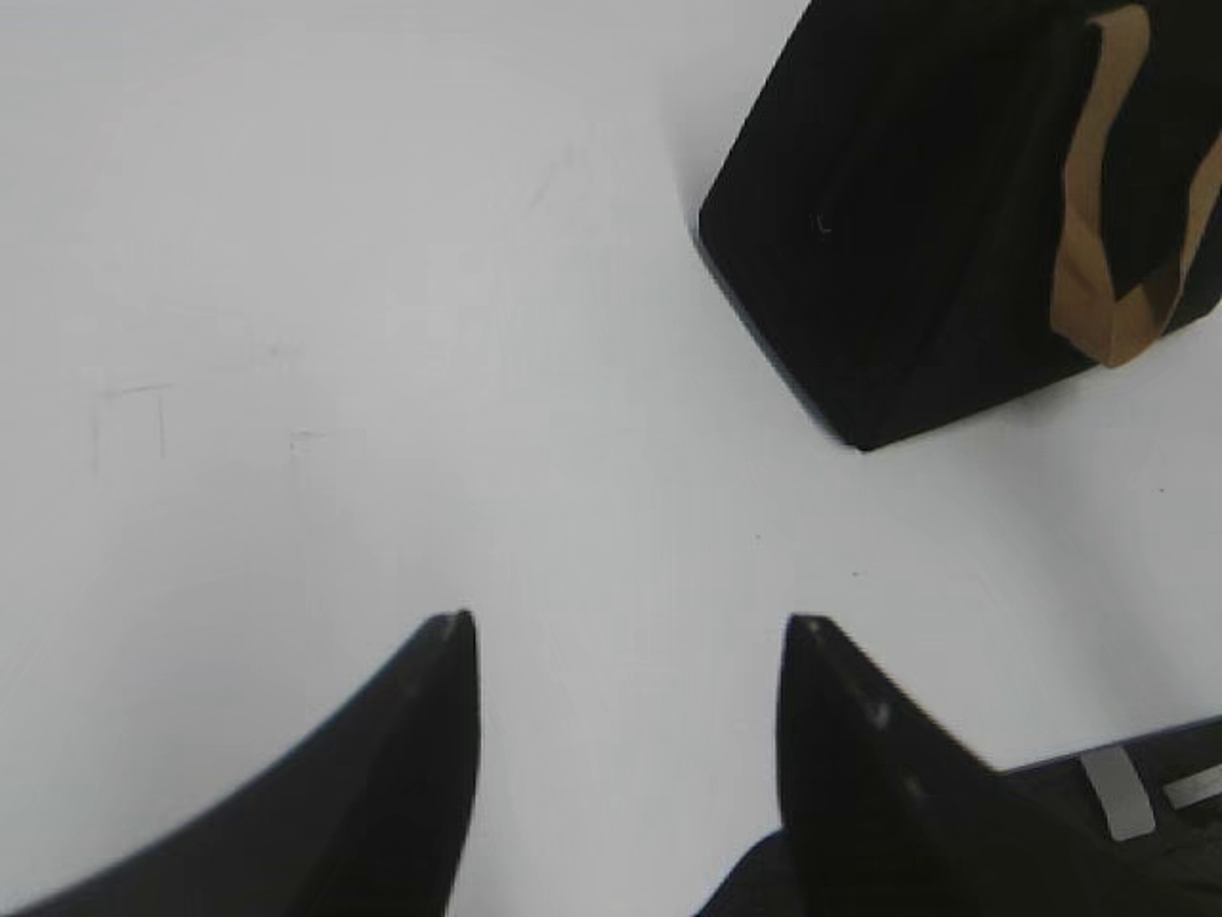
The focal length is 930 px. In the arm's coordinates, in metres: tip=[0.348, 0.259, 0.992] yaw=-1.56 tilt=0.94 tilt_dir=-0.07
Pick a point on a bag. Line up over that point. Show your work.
Bag: at (957, 214)
Spot straight below the gripper: (546, 901)
Gap right in the image: about 0.118 m
Gap up in the image: about 0.191 m
Image right, in the arm's axes = (cos(yaw), sin(yaw)) = (cos(-1.56), sin(-1.56)) = (0.011, -1.000)
Image up, in the arm's axes = (-sin(yaw), cos(yaw)) = (1.000, 0.011)
Move = gap right * image right + gap up * image up = 0.118 * (0.011, -1.000) + 0.191 * (1.000, 0.011) = (0.192, -0.116) m
Target = tip + move = (0.348, 0.259) + (0.192, -0.116) = (0.540, 0.143) m
Distance to move = sqrt(0.192^2 + (-0.116)^2) = 0.224 m
Lined up before the move (within 0.02 m)? 0.224 >= 0.02, so no
